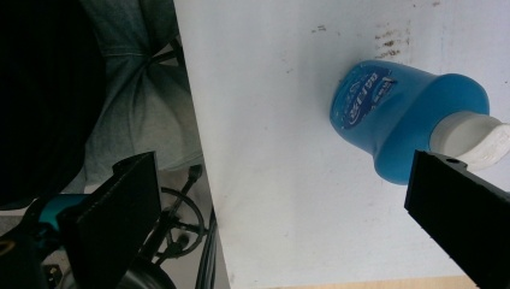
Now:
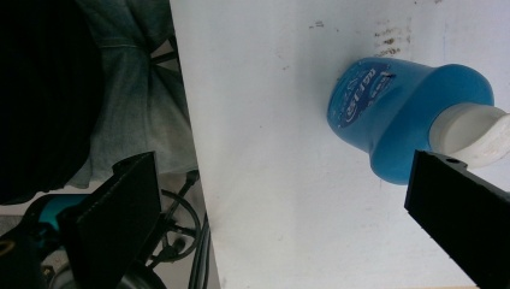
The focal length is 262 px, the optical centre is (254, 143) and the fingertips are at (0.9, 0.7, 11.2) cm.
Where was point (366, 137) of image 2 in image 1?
[369, 140]
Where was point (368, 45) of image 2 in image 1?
[369, 47]
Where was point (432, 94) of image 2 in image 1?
[432, 102]
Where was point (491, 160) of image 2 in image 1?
[487, 165]
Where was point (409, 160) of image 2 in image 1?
[410, 161]
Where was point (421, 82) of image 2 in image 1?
[422, 90]
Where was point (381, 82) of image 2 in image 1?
[383, 87]
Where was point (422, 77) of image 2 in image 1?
[423, 86]
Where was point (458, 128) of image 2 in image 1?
[457, 135]
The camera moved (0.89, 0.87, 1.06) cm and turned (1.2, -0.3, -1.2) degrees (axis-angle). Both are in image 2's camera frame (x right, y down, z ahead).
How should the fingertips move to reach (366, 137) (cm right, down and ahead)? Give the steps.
Match in image 1: (369, 140)
Lens distortion: small
Without the rotation = (369, 140) rotated by (-1.2, 0.3, 1.2) degrees = (371, 148)
Shift in y = 148 - 137 = 11 px
Pixels from centre = 148 - 143 = 5 px
Depth = (focal length * move down - pixels from centre * move ahead) / shift = (262 * 0.87 - 5 * 1.06) / 11 = (227.94 - 5.3) / 11 = 222.64 / 11 = 20.2 cm
Right of the camera = (x - centre x) * depth / focal length = (366 - 254) * 20.2 / 262 = 8.6 cm
Down from the camera = (y - centre y) * depth / focal length = (137 - 143) * 20.2 / 262 = -0.5 cm
Offset = (right, down, depth) - fingertips = (8.6, -0.5, 20.2) - (0.9, 0.7, 11.2) = (7.7, -1.2, 9.0) cm
Between the fingers? no
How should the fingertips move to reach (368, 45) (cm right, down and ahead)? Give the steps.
Match in image 1: (369, 47)
Lens distortion: small, but the point shifts too little to triangulate reliably
Estimated depth ≈ 29.4 cm
Right of the camera ≈ 12.9 cm
Down from the camera ≈ -11.2 cm
Offset = (right, down, depth) - fingertips = (12.9, -11.2, 29.4) - (0.9, 0.7, 11.2) = (12.0, -11.9, 18.2) cm
Between the fingers? no
